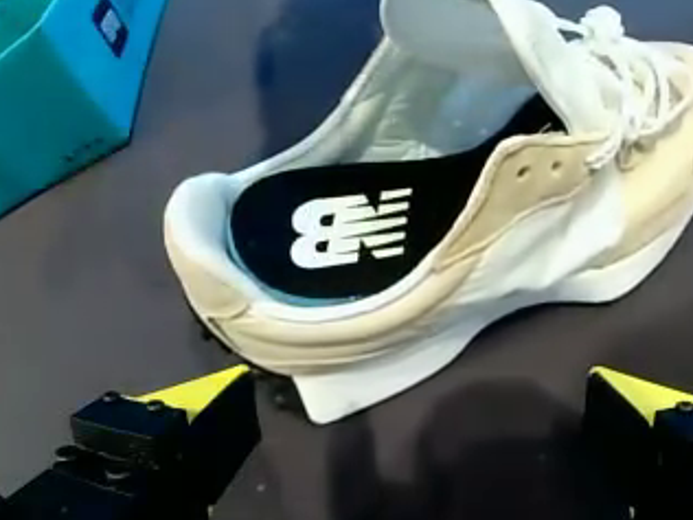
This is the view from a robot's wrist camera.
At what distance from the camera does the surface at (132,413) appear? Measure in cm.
About 7.4 centimeters from the camera.
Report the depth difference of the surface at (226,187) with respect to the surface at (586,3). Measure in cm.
Looks like -13.5 centimeters.
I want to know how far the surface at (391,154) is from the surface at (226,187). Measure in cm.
Best guess: 6.9 centimeters.
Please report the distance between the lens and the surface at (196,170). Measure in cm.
Its depth is about 33.0 centimeters.
